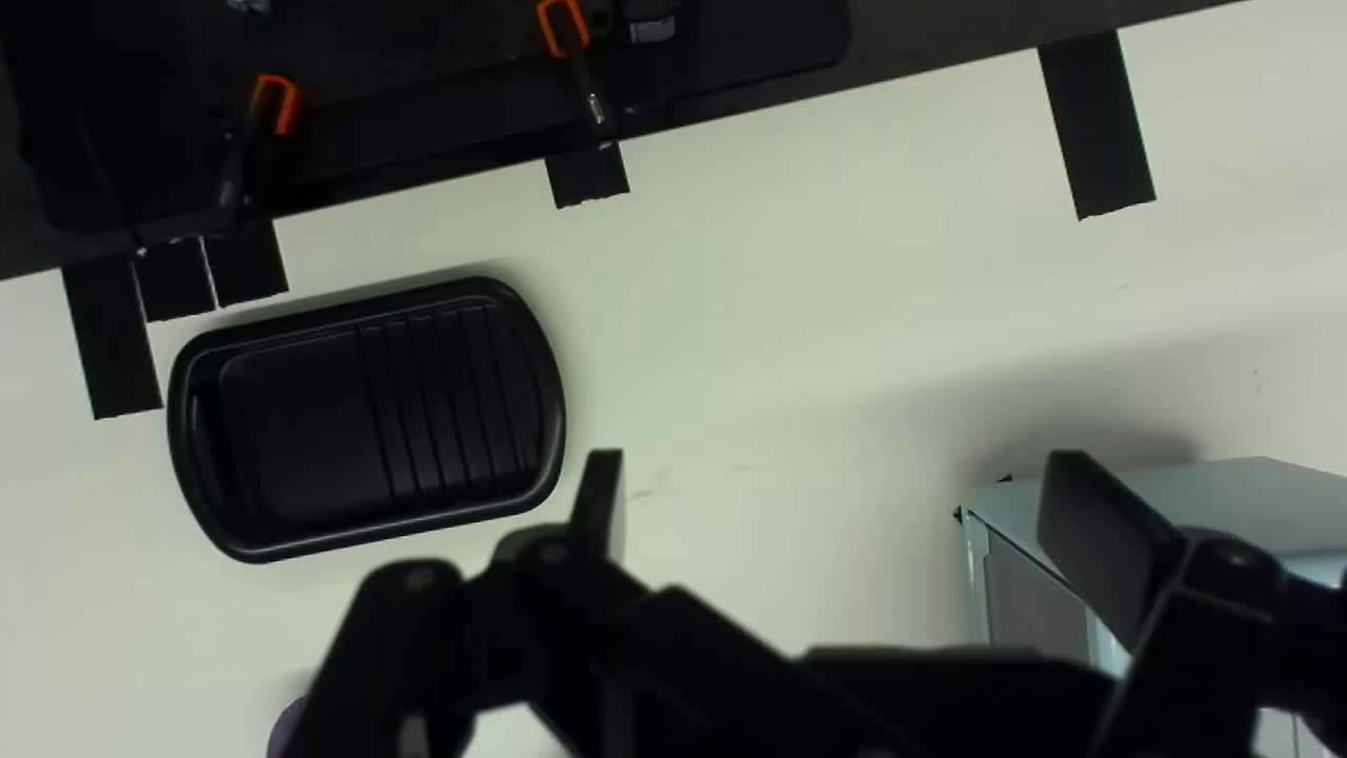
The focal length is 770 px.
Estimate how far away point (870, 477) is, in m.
0.513
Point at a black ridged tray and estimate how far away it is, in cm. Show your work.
Position in the image: (363, 421)
Edges: (173, 462), (560, 381)
Size in pixels = sqrt((560 - 173)^2 + (462 - 381)^2) = 395 px
Real size: about 25.8 cm
Depth = focal length * real size / size in pixels = 770 * 25.8 / 395 = 50.3 cm
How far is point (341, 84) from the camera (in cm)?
52.2
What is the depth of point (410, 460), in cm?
51.9
